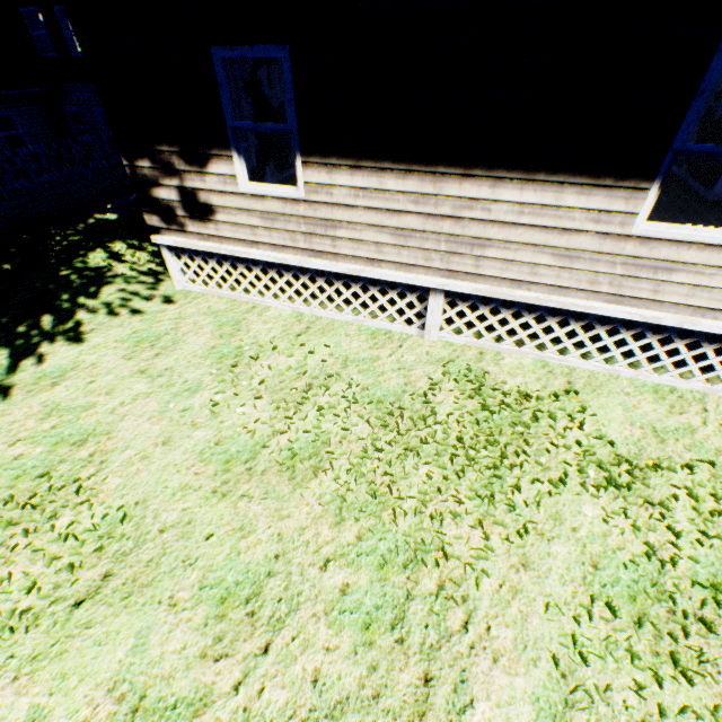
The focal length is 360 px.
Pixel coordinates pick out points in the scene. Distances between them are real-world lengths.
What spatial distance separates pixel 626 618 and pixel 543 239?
3.80 metres

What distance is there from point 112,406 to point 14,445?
3.40ft

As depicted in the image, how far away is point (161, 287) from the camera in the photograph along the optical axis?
714 cm

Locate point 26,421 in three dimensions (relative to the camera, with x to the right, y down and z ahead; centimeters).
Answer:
(-419, 76, 453)

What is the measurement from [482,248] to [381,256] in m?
1.37

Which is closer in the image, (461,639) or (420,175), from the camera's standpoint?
(461,639)

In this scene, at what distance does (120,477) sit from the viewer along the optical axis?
12.8 ft

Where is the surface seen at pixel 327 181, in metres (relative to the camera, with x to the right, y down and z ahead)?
(-0.44, -2.37, 4.76)

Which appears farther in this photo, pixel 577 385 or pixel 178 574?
pixel 577 385

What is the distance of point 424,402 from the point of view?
468cm

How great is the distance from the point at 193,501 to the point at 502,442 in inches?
136

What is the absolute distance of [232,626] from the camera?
289cm

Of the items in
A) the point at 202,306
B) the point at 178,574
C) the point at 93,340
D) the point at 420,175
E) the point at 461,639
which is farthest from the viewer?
the point at 202,306

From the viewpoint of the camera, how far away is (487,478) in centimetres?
388

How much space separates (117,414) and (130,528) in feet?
5.56

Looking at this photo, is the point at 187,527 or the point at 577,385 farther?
the point at 577,385

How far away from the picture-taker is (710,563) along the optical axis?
323cm

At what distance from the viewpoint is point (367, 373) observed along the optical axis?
5164 millimetres

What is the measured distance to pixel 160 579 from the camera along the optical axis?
10.3ft

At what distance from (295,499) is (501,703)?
227 cm

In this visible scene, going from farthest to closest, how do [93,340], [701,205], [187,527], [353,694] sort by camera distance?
[701,205]
[93,340]
[187,527]
[353,694]

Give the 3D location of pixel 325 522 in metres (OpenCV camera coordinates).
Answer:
(-0.35, 1.58, 3.53)

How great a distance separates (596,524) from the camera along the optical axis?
350 cm
